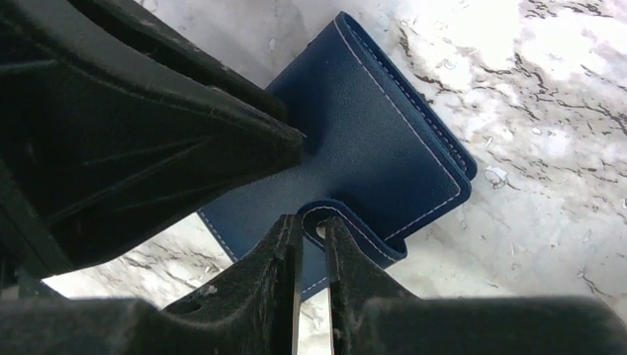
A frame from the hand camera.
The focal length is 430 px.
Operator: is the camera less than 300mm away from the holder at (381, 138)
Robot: yes
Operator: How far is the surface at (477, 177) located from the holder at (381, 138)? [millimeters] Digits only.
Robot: 41
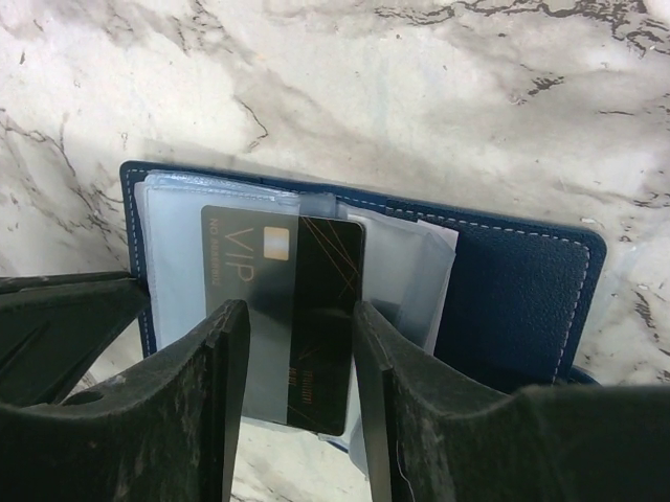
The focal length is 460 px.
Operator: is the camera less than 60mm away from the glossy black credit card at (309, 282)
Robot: no
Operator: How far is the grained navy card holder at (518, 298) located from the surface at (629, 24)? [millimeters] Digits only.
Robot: 71
